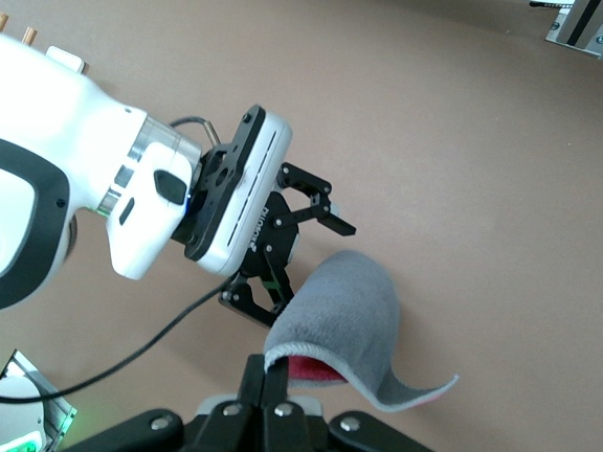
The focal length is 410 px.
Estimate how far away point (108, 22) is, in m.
0.853
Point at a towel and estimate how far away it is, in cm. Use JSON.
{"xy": [341, 319], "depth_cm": 17.6}
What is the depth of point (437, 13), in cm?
62.0
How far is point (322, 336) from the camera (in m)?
0.164
